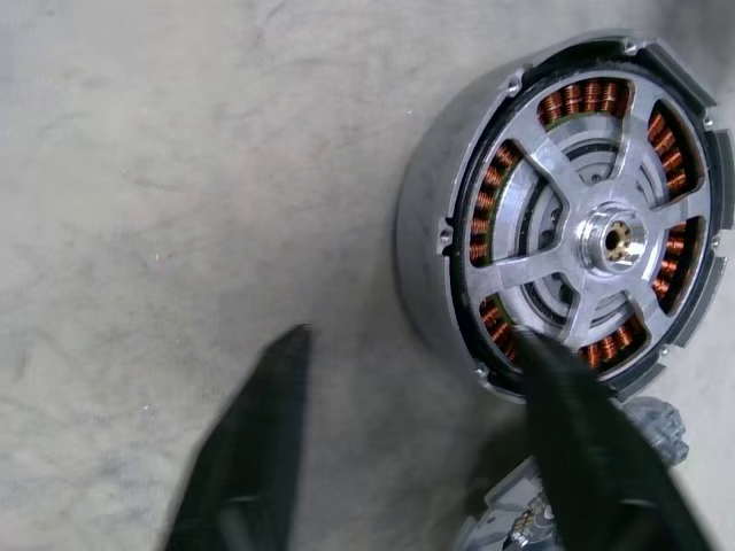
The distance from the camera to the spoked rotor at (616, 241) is 4.5 inches.
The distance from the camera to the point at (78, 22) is 3.3 inches.
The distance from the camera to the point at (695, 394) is 7.2 inches.
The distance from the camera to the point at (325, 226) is 4.3 inches.
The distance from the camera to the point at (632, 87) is 4.5 inches.
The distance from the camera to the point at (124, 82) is 3.5 inches.
